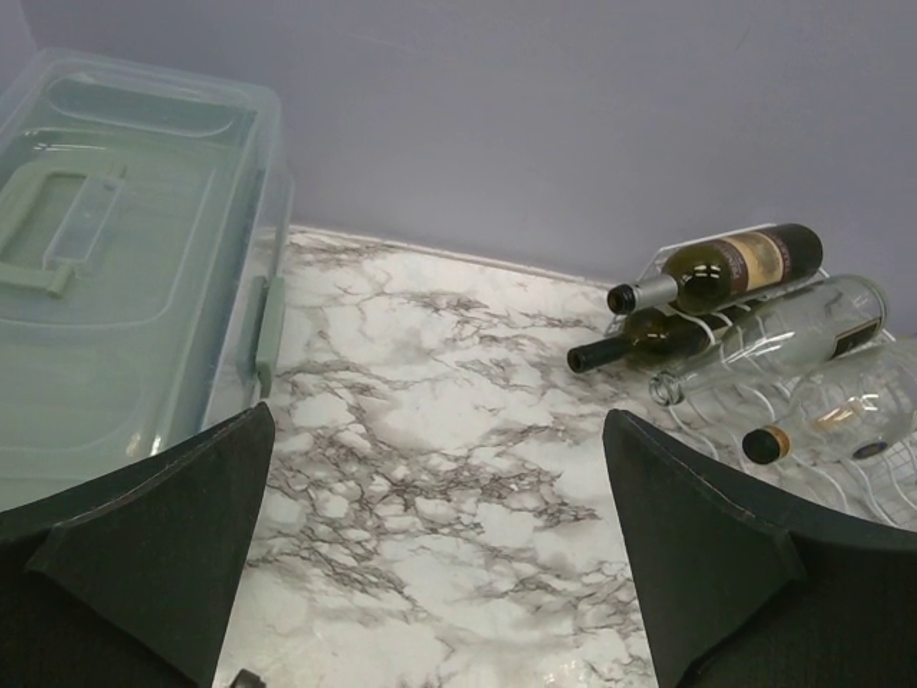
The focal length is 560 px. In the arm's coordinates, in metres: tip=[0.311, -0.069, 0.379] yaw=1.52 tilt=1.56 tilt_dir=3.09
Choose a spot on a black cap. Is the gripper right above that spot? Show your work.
Black cap: pixel (762, 447)
Where the gripper would land: (332, 673)
Offset right in the image ≈ 0.314 m
Offset up in the image ≈ 0.148 m
Image right, in the arm's axes = (cos(yaw), sin(yaw)) = (cos(1.52), sin(1.52)) = (0.051, 0.999)
Image up, in the arm's axes = (-sin(yaw), cos(yaw)) = (-0.999, 0.051)
Move = offset right × image right + offset up × image up = 0.314 × (0.051, 0.999) + 0.148 × (-0.999, 0.051) = (-0.132, 0.321) m
Goal = tip + move = (0.311, -0.069) + (-0.132, 0.321) = (0.179, 0.252) m
Length of the move = √((-0.132)² + 0.321²) = 0.347 m
Lined up (within 0.02 m)? 0.347 ≥ 0.02, so no
